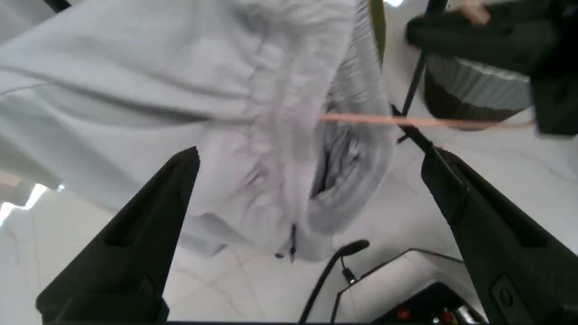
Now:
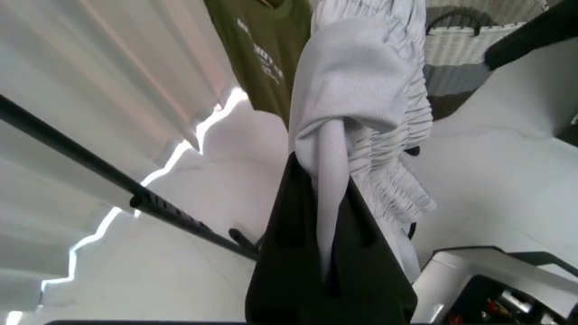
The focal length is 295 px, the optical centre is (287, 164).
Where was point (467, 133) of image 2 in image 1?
[493, 152]
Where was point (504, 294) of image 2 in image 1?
[461, 309]
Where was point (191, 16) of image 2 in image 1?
out of view
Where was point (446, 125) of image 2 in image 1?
[475, 139]
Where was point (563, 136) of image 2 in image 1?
out of view
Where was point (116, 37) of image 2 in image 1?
out of view
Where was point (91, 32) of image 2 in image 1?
out of view
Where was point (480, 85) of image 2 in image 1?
[524, 106]
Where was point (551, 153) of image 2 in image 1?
[574, 198]
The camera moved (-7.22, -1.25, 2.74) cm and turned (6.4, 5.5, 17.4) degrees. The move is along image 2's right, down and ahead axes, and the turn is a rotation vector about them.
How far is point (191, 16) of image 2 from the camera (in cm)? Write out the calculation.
Same point in image 1: out of view, so can't triangulate
Depth ≈ 111.0 cm
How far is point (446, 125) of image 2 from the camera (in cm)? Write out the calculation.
Same point in image 1: (475, 139)
Lens distortion: small
Corrected for the turn = (475, 139) rotated by (-6.4, -5.5, -17.4) degrees = (426, 125)
Shift in x = 426 - 446 = -20 px
Pixels from centre = 426 - 287 = 139 px
Depth = (focal length · move right - pixels from centre · move ahead) / shift = (295 · (-7.22) - 139 · 2.74) / (-20) = (-2129.9 - 380.86) / (-20) = -2510.76 / (-20) = 125.5 cm
